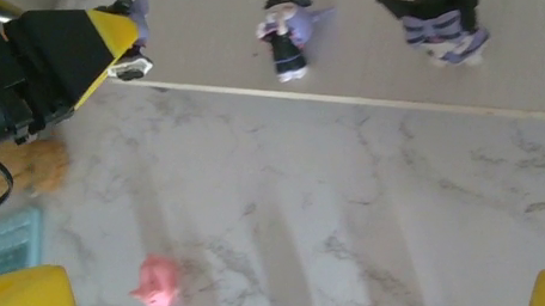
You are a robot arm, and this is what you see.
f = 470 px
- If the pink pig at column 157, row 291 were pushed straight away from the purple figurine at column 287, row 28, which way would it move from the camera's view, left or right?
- Left.
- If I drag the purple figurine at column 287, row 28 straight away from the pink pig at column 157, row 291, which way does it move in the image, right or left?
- Right.
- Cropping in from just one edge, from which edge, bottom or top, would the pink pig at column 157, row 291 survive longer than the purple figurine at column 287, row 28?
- Top.
